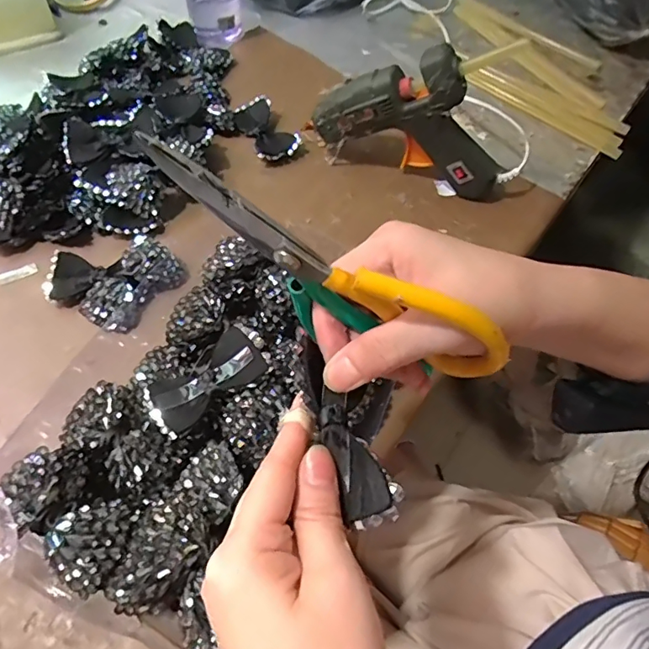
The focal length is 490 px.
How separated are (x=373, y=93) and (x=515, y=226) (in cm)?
20.0

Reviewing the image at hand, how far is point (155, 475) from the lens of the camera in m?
0.329

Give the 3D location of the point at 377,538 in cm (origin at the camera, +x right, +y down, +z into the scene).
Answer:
(5.7, 22.8, 52.2)

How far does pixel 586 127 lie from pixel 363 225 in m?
0.340

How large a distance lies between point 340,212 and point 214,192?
1.171 feet

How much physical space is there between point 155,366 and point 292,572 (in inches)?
10.11

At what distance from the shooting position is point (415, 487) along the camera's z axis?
0.543 metres

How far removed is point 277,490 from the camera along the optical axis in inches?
7.94

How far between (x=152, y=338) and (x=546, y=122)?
544 mm

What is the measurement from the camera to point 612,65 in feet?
2.286

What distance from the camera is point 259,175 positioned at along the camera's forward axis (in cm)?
53.8

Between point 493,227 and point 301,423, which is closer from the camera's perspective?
point 301,423

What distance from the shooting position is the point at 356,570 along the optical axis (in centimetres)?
18.1

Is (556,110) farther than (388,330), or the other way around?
(556,110)

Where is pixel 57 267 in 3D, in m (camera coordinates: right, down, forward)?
(-0.241, -0.051, 0.443)

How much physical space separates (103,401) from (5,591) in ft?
0.459

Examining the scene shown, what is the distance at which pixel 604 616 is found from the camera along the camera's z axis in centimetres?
38.0

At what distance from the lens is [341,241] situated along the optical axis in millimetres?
507

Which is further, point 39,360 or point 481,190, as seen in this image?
point 481,190

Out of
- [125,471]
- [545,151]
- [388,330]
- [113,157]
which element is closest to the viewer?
[388,330]

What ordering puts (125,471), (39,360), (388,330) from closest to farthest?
1. (388,330)
2. (125,471)
3. (39,360)

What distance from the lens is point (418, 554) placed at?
503 millimetres

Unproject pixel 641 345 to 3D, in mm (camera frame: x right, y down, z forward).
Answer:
(169, 11, 262)
